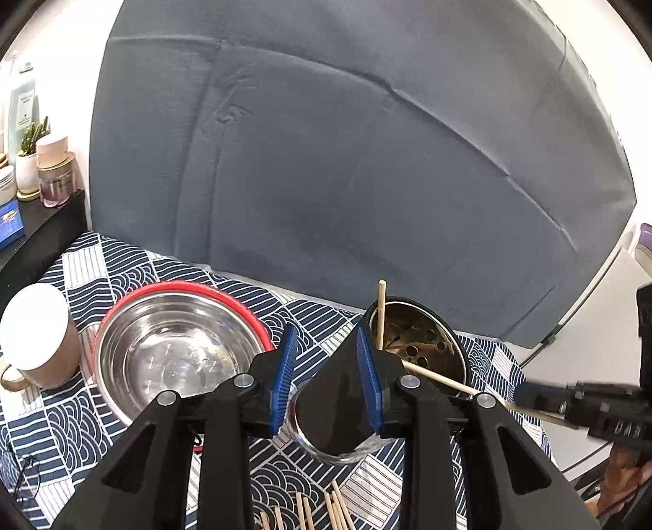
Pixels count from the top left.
Okay, how far behind the point at [239, 411] does the point at [430, 251] sit? Give it in cm. Use a full sentence.
How much farther the point at [430, 251] is than the point at [239, 411] from the camera: 29.6 centimetres.

Determine whether the point at [284, 76] or the point at [404, 121] is closer to the camera. Use a full sentence.
When the point at [284, 76] and the point at [404, 121] are compared by distance to the camera, the closer is the point at [284, 76].

How far away does the point at [466, 210] sit from the point where this was shot? Give it in cm. Use a full sentence.
The z-distance from the camera to the point at [466, 210] is 31.9 centimetres.

